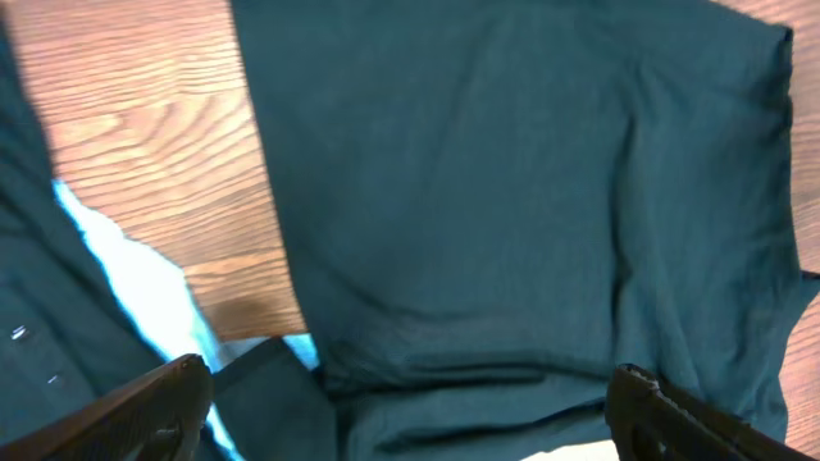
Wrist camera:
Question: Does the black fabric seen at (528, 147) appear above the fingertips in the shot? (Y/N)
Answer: Y

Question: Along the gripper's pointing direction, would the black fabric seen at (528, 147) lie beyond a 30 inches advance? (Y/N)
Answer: N

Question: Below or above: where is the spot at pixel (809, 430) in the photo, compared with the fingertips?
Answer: below

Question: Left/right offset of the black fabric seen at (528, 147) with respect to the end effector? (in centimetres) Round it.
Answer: right: 10 centimetres

